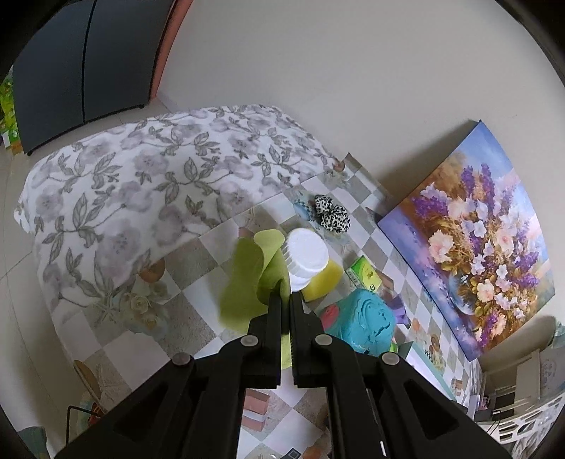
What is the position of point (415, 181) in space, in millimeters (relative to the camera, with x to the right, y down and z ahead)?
(365, -166, 492)

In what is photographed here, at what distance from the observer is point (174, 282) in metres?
0.24

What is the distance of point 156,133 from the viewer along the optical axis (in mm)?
338

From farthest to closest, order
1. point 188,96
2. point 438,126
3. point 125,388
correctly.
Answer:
point 188,96
point 438,126
point 125,388

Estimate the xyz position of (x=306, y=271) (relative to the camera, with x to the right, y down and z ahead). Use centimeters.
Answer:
(2.4, 2.8, 20.4)

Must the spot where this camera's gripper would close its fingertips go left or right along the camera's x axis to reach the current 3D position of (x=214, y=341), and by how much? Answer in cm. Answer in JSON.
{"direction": "left", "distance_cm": 7.7}

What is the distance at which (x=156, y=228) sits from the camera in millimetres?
258

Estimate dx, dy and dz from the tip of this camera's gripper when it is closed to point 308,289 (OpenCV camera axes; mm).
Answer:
(38, 30, 163)

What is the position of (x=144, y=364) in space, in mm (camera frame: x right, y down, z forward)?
(-148, 132, 173)

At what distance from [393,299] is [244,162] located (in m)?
0.39

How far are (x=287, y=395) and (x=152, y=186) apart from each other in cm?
35.2

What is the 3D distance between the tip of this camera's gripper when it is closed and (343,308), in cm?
14.2

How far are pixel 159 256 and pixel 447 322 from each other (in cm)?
69.3

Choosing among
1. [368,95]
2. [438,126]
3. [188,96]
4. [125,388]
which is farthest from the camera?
[188,96]

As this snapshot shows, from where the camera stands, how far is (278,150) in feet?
1.54

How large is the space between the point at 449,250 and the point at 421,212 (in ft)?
0.41

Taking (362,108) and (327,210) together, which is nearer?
(327,210)

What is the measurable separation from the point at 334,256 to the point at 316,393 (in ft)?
0.76

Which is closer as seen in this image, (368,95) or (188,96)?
(368,95)

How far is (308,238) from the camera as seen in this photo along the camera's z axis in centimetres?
22.4

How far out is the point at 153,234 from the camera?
0.25 metres

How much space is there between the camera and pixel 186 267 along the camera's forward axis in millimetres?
253

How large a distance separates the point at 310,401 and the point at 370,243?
33.9cm

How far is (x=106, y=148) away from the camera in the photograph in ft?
0.89

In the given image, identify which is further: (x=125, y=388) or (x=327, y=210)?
(x=327, y=210)

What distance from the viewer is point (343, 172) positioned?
0.54 meters

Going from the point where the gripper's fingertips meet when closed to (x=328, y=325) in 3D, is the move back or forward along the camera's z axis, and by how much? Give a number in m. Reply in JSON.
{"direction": "forward", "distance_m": 0.116}
